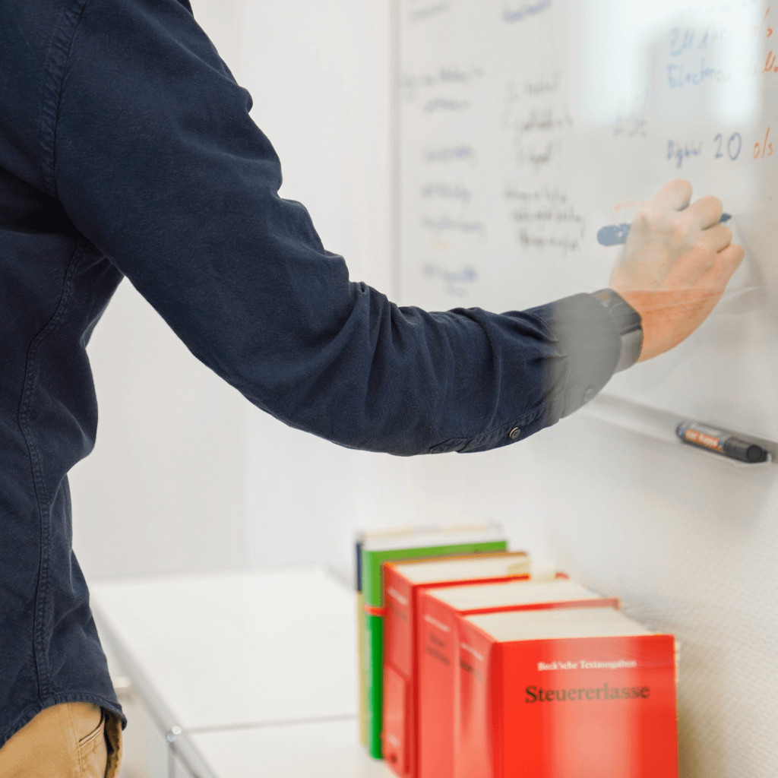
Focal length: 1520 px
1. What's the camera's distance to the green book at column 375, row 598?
That's 1.54 m.
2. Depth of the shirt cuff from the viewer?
The depth is 1.21 m.
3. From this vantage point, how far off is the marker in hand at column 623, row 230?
Estimated at 1.41 m.
